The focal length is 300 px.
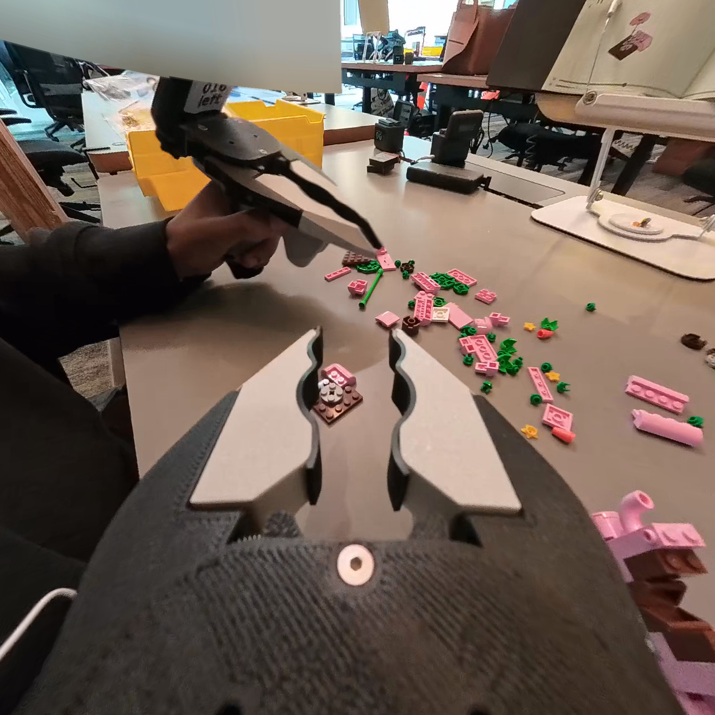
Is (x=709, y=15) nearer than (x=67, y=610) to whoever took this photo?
No

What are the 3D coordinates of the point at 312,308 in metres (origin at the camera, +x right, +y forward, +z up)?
(-0.044, 0.296, 0.048)

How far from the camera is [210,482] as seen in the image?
2.63 inches

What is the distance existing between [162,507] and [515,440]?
0.083 metres

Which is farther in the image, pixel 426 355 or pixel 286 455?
pixel 426 355

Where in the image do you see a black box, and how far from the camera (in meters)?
(445, 176), 0.528 meters

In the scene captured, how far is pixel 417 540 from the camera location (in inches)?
2.10

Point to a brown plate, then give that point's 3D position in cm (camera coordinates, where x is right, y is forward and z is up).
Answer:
(336, 402), at (-1.5, 21.3, -3.2)

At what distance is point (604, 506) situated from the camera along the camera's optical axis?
0.556 feet

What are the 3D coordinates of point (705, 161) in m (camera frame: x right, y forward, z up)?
(1.683, 1.452, 0.949)

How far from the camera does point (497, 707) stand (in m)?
0.037

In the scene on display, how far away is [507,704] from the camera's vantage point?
37 millimetres

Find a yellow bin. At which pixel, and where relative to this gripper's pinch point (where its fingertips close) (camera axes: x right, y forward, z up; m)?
[296,136], offset (-0.096, 0.322, 0.336)

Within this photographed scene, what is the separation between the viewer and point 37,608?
0.111 meters

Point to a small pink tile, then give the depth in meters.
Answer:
[387,261], 0.354 meters

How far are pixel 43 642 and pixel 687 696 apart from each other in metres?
0.241

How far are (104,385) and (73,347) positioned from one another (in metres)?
1.038

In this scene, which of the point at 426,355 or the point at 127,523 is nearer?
the point at 127,523

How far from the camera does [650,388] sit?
0.219 meters

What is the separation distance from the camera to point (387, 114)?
311.1 centimetres

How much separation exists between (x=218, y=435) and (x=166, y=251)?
0.800 ft
